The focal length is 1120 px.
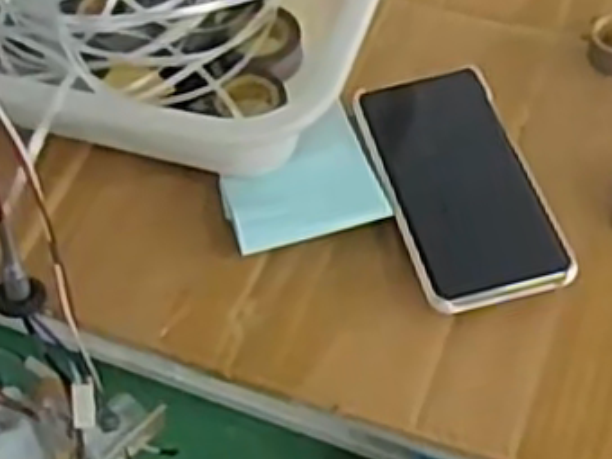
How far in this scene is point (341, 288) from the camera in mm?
598

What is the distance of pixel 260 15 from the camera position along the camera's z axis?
0.666m

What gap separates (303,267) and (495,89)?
168 millimetres

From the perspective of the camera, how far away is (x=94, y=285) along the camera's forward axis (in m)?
0.610

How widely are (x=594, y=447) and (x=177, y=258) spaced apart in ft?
0.789

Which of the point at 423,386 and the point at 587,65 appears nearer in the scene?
the point at 423,386

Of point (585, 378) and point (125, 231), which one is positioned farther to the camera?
point (125, 231)

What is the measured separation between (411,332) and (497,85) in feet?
0.573

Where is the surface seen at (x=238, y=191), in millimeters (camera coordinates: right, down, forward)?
(-37, -21, 620)

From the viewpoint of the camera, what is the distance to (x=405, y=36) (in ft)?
2.273

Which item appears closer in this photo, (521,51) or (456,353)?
(456,353)

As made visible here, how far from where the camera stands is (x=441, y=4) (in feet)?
2.326

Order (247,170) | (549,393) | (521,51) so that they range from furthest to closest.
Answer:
1. (521,51)
2. (247,170)
3. (549,393)

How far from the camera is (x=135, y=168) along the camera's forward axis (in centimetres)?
64.0

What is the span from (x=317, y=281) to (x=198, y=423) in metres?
0.604

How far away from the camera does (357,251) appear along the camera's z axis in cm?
60.9

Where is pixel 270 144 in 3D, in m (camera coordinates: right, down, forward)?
(-0.019, -0.046, 0.612)

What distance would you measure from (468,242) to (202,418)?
0.576m

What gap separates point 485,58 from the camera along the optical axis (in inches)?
26.90

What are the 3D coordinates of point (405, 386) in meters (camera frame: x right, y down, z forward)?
(0.050, 0.079, 0.563)

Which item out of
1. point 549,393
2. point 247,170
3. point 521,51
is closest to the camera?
point 549,393

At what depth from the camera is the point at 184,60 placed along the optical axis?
2.092ft

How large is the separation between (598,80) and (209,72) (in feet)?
0.753
